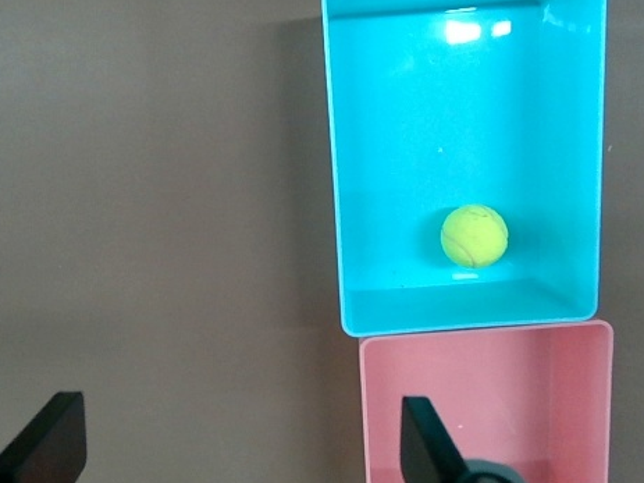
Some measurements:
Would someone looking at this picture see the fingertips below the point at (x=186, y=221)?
yes
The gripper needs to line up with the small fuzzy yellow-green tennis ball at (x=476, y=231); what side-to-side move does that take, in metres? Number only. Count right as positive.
0.206
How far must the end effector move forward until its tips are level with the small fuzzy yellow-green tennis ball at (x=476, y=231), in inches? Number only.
14.6
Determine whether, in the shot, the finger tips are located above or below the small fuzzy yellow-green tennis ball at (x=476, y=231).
below
